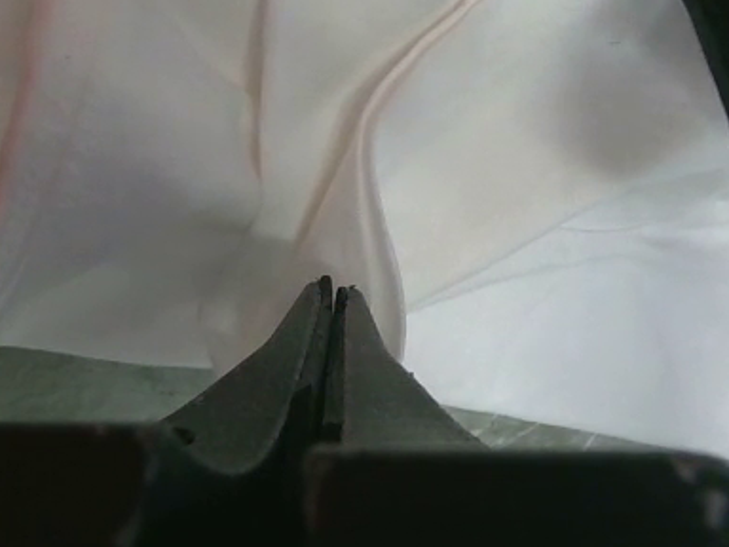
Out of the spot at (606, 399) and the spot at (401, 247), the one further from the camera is the spot at (606, 399).
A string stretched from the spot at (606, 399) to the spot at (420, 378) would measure 11 centimetres.
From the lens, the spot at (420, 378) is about 24 centimetres away.
